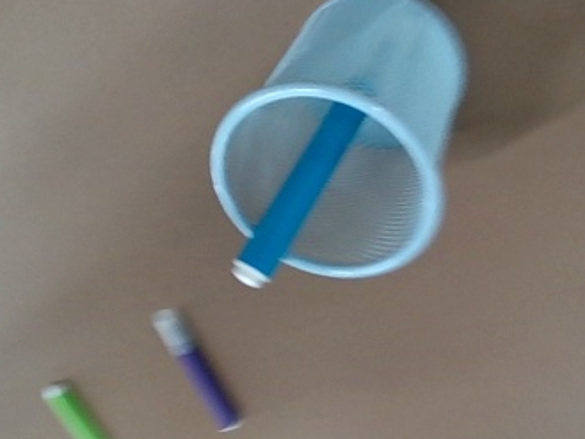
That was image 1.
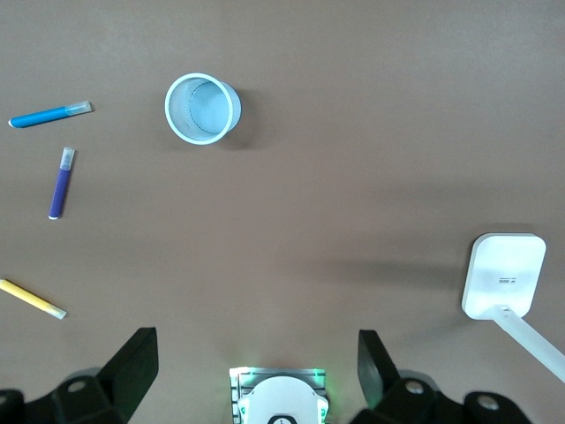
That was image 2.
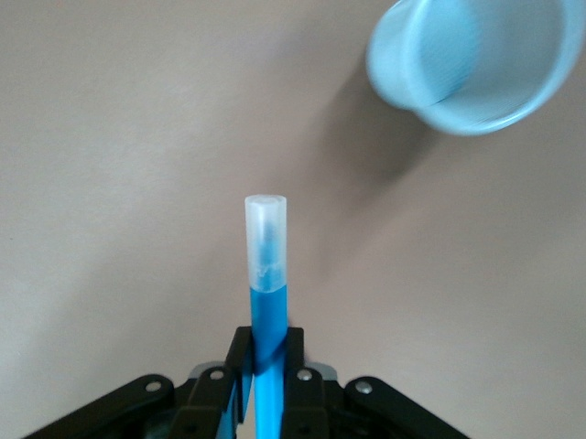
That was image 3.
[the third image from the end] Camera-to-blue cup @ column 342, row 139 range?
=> 28.9 cm
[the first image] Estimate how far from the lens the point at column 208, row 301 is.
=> 48.6 cm
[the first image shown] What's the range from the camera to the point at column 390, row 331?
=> 45.1 cm
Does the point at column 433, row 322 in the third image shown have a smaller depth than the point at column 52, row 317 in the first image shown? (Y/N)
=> Y
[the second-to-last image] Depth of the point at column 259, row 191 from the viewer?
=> 58.2 cm
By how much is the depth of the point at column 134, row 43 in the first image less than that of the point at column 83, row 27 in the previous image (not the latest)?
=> 13.9 cm
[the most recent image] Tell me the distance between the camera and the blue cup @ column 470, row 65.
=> 26.7 cm
